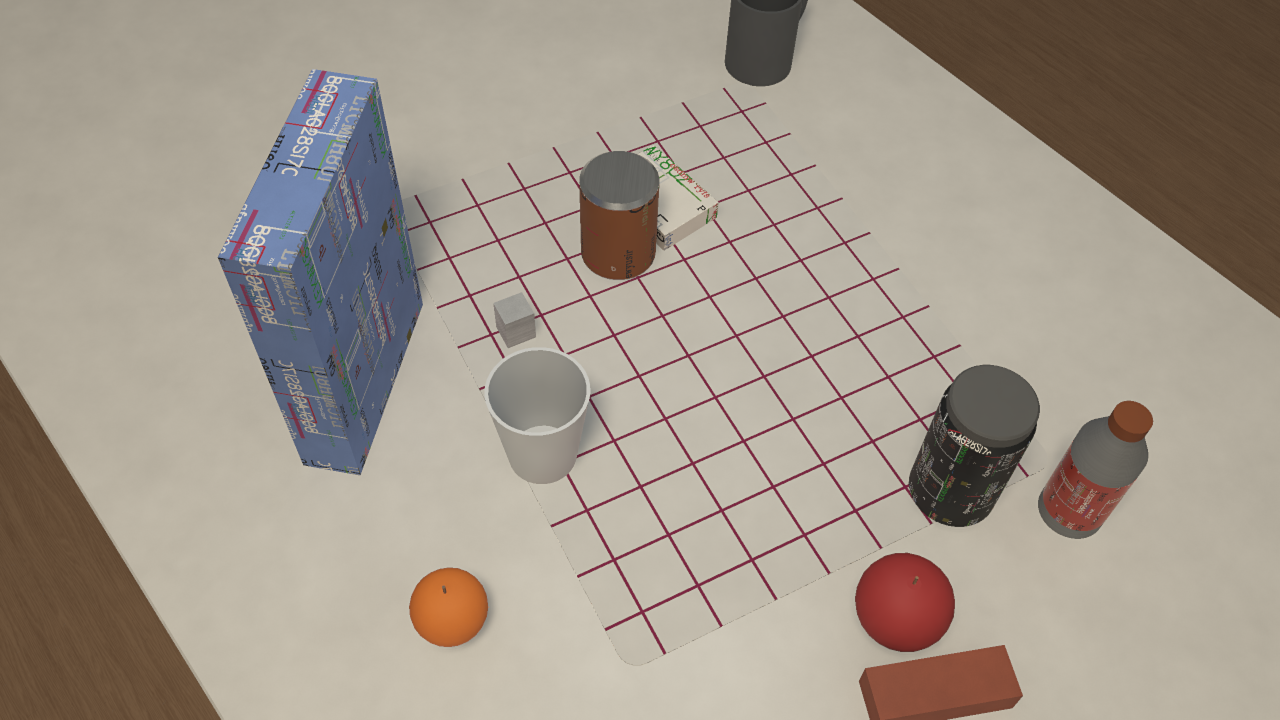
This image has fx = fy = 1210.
What's the distance from my viewpoint to the cup near (539,405)? Report lengths in cm. Number only.
106.3

Give the depth of the block near (942,686) relative to the camera. Report lengths in cm. Number only.
93.2

Estimate how far from the lens the spot at pixel (424,307) is. Report lengths in cm. Number only.
116.3

am i right that the spot at pixel (770,270) is further from camera than the spot at pixel (795,582)
Yes.

Say the depth of the box near (327,270). Report lengths in cm. Number only.
89.1

hey which is further back, the spot at pixel (1047,334) or the spot at pixel (1106,433)
spot at pixel (1047,334)

